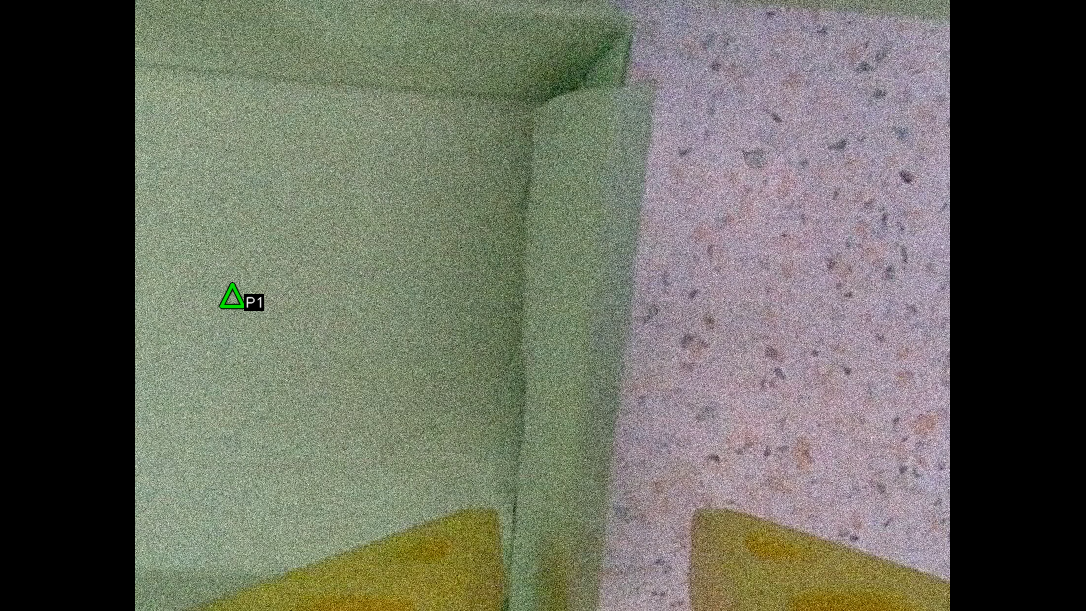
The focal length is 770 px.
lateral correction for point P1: left
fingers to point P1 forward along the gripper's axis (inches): 1.1
